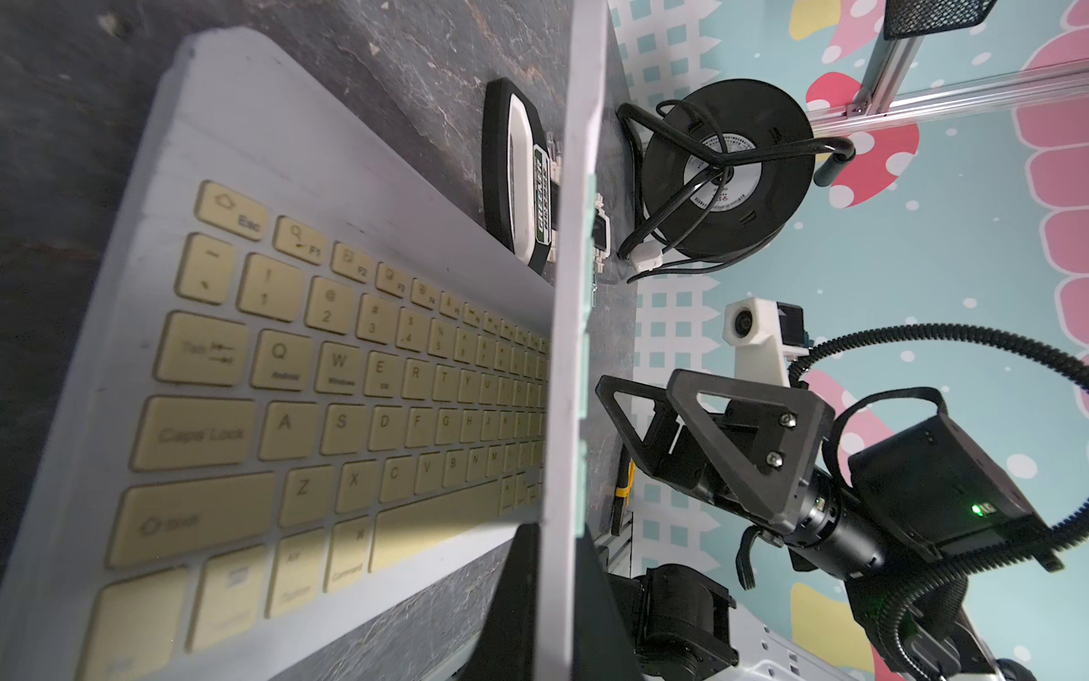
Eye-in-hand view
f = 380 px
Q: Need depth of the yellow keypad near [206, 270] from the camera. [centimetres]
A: 8.6 cm
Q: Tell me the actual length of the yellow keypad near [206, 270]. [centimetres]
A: 1.3 cm
